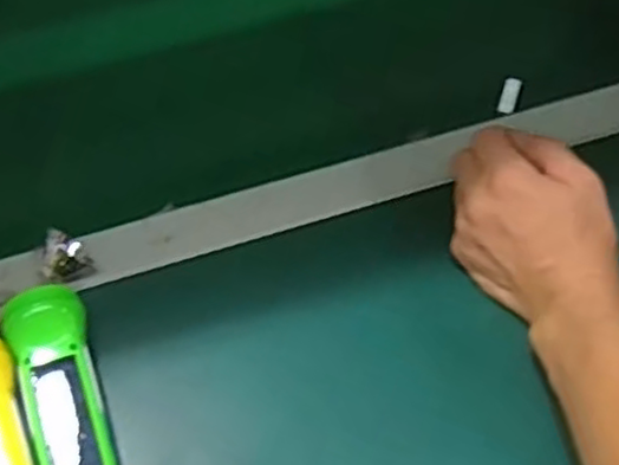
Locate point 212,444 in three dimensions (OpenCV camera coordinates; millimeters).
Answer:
(-63, 127, 518)

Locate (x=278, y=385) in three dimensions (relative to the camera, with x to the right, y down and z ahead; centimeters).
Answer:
(-2.4, 9.5, 54.5)

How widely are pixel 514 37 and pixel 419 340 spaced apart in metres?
0.54

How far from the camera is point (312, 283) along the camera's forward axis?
0.59 meters

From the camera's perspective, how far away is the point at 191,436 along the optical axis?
0.52 metres

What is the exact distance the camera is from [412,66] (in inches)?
37.03

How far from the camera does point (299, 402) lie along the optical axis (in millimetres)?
539

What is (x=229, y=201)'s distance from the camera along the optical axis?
615mm

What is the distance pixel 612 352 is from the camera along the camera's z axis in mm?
472

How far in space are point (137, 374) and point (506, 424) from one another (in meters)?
0.22

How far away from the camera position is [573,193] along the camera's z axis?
21.64 inches

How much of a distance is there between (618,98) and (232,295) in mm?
345

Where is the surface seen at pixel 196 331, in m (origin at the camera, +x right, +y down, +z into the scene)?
(-0.078, 0.065, 0.557)

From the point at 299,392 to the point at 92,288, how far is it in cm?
15.2

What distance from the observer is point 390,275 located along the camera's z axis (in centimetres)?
59.9

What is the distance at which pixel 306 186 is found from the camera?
637mm

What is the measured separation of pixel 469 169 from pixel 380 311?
112 mm
